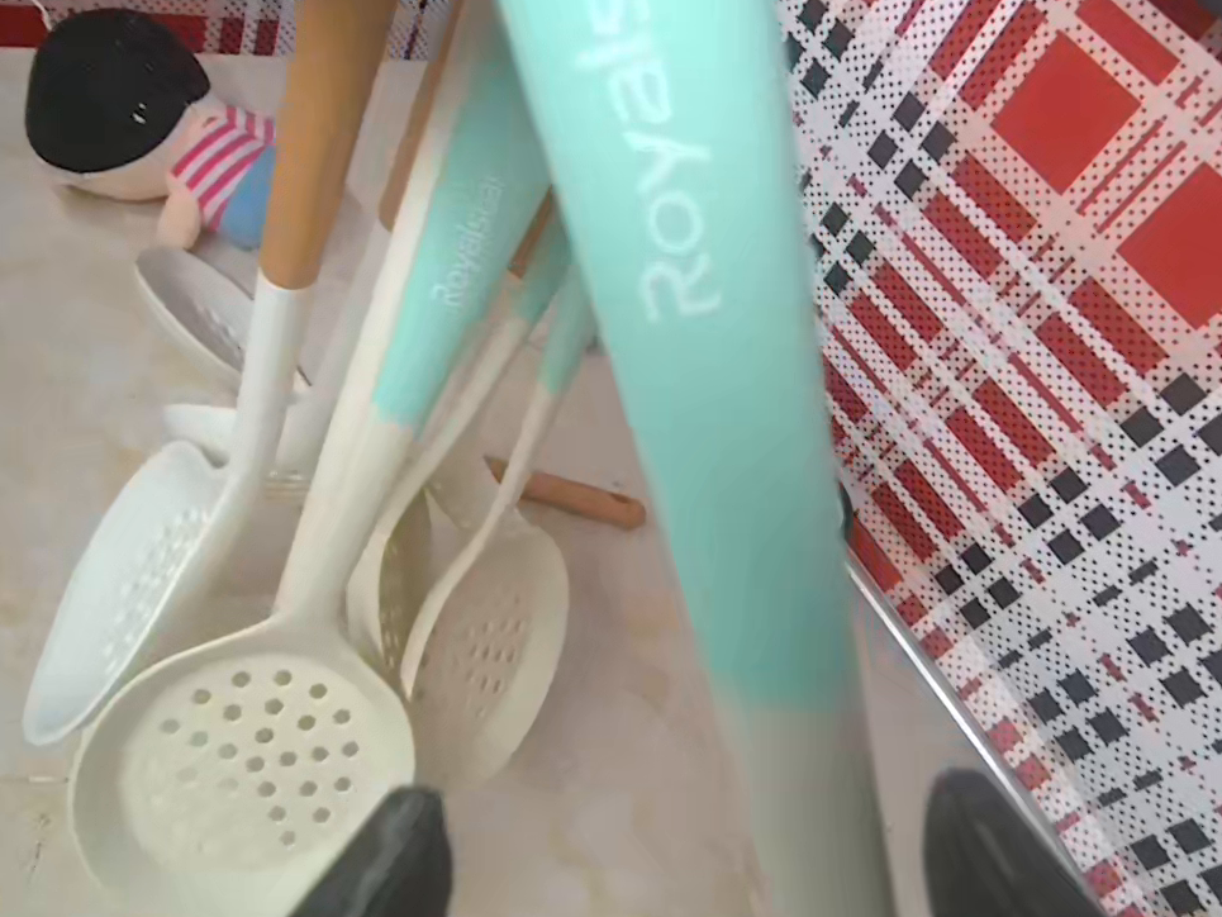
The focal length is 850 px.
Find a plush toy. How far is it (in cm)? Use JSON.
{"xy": [134, 131], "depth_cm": 53.8}
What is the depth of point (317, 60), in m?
0.195
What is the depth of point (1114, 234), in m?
0.546
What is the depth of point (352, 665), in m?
0.296
